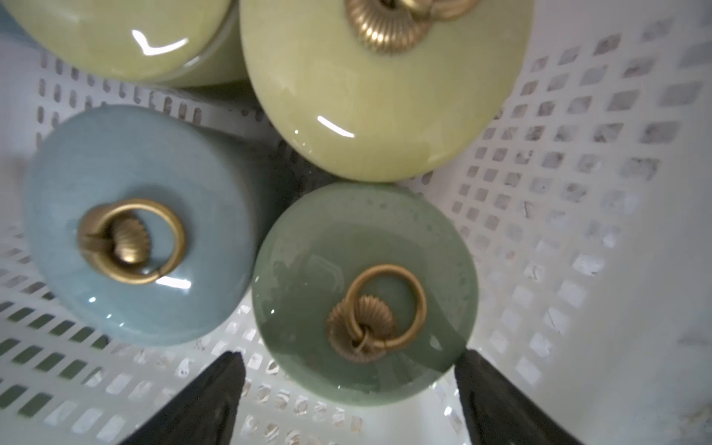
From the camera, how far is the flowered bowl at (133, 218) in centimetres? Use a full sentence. I can't tell, because I don't see any flowered bowl.
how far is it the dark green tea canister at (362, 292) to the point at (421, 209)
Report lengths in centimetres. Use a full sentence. distance from the dark green tea canister at (362, 292) to the point at (421, 209) is roughly 3.0 cm
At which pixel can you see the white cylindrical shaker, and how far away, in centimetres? The camera can't see the white cylindrical shaker from here.
